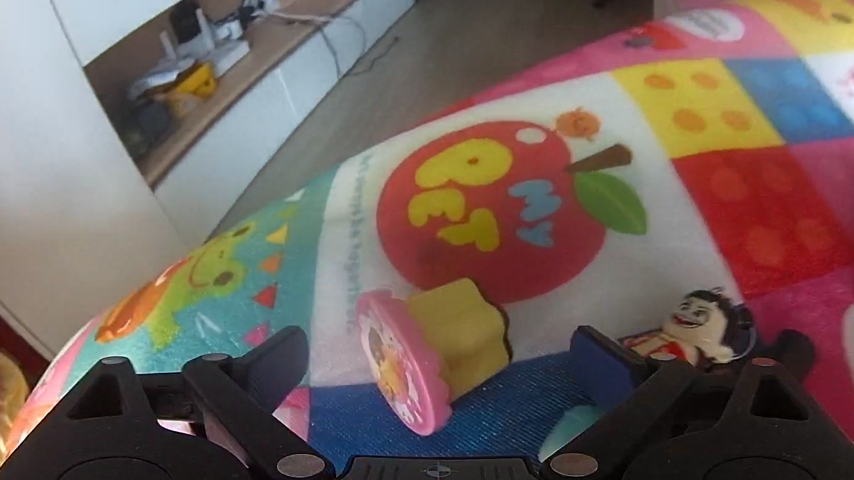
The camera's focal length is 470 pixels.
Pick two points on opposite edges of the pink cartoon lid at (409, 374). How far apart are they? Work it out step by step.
Actual span ≈ 5.3 cm
Endpoints: (364, 292), (440, 429)
Span in the image = sqrt((440 - 364)^2 + (429 - 292)^2) = 157 px
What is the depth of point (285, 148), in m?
1.327
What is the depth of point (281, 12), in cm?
154.9
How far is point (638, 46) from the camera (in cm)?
32.2
